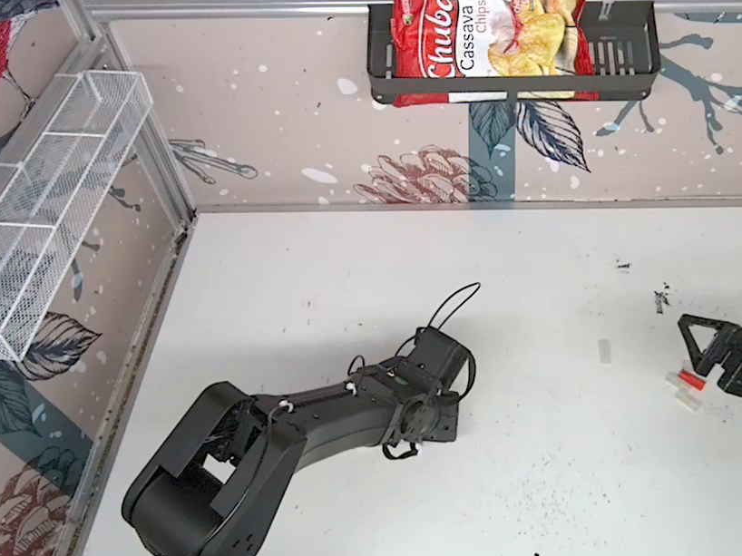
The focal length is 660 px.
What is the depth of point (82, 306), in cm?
97.8
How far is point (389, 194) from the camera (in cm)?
125.9
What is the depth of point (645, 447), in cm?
94.2
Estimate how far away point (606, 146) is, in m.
1.191
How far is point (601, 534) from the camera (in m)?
0.860
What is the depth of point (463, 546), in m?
0.848
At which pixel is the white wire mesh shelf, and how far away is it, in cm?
(28, 239), 77.0 cm
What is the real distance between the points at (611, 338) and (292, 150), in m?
0.645
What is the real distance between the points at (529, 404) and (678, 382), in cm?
22.6
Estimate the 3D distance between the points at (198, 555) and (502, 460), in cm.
52.2
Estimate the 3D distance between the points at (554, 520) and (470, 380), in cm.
23.7
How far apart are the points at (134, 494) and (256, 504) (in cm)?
9.7
